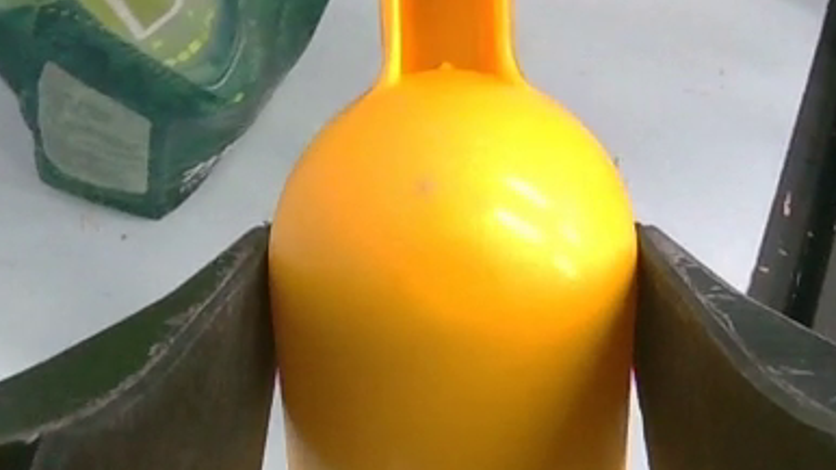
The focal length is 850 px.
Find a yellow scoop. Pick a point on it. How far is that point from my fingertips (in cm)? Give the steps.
Where the fingertips would meet: pixel (455, 237), depth ≈ 14.9 cm
Yellow scoop: pixel (455, 239), depth ≈ 11.2 cm
Forward = object depth - fingertip depth = 11.2 - 14.9 = -3.7 cm
Right of the fingertips ≈ 0.0 cm
Down from the fingertips ≈ -0.4 cm
Distance = sqrt(forward^2 + right^2 + down^2) = sqrt((-3.7)^2 + 0.0^2 + (-0.4)^2) = 3.7 cm
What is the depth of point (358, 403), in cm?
11.9
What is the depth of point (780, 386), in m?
0.084
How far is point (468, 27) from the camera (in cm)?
14.0
